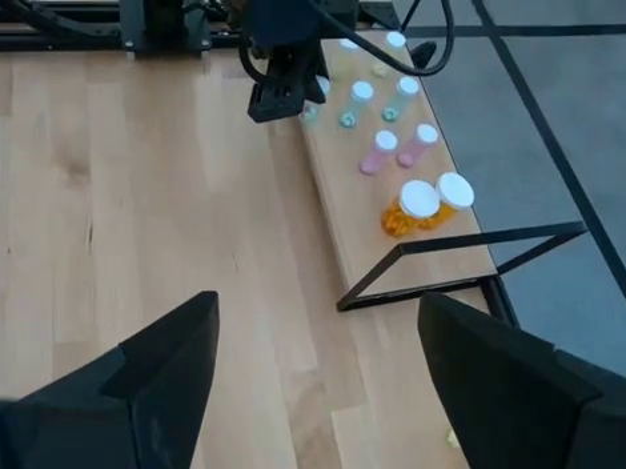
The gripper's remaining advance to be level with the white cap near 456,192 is 0.37 m.
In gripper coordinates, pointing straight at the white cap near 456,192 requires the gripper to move down.
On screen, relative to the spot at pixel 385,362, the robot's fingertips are higher.
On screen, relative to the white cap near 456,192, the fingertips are lower.
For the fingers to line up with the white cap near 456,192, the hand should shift 0.19 m to the right.
